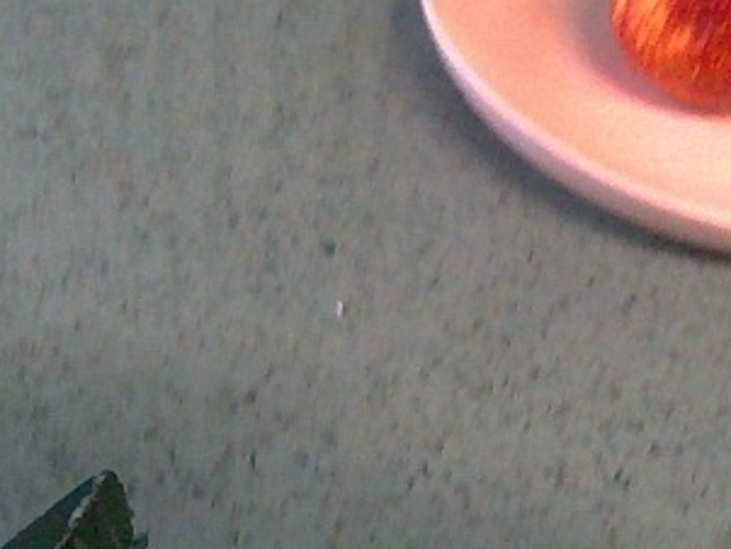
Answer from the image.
Tell me whether the spot at pixel (367,501) is closer to the camera than the spot at pixel (576,59).
Answer: Yes
distance from camera to the spot at pixel (586,445) (mm)? Leave out the unit.
Answer: 219
What's the z-distance of the spot at pixel (134,210) from the camera (mm)? Leave out the unit.
Answer: 253
Please report the distance between the lens and the spot at pixel (661,219). Report lengths in mm. Leave out the unit.
Answer: 242
